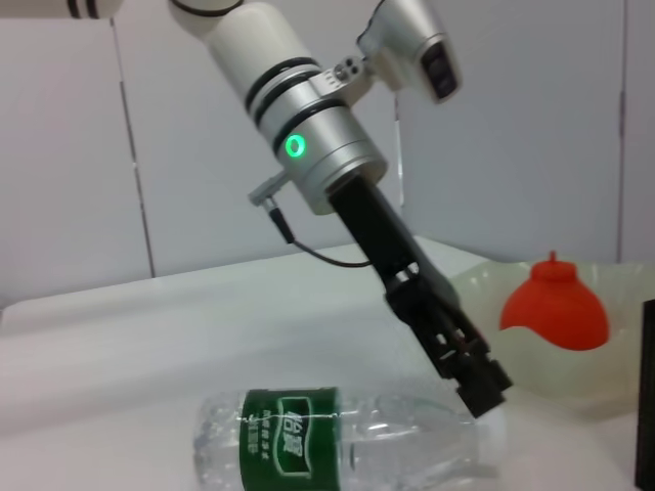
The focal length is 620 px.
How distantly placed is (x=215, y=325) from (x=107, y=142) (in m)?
0.316

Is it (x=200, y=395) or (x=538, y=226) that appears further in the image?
(x=538, y=226)

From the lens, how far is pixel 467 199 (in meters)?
0.875

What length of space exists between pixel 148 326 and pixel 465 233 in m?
0.455

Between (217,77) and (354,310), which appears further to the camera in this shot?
(217,77)

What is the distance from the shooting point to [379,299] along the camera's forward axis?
0.735 m

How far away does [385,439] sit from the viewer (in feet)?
1.149

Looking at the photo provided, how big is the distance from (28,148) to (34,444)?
0.455 metres

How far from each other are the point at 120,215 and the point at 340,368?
452mm

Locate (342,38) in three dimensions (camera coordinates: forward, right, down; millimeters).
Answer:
(921, 12, -309)

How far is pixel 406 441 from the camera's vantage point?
353 mm

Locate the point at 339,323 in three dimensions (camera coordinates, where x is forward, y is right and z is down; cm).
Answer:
(66.3, 0.5, 8.2)

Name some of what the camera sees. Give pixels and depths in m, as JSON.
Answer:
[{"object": "orange", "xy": [555, 308], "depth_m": 0.515}, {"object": "bottle", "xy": [338, 441], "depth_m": 0.341}]

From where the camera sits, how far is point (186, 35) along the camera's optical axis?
83.4cm

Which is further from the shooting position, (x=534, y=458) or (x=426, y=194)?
(x=426, y=194)

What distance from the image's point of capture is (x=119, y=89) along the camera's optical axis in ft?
2.686

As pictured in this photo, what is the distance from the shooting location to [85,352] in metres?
0.637

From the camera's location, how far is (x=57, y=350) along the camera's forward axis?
25.53 inches
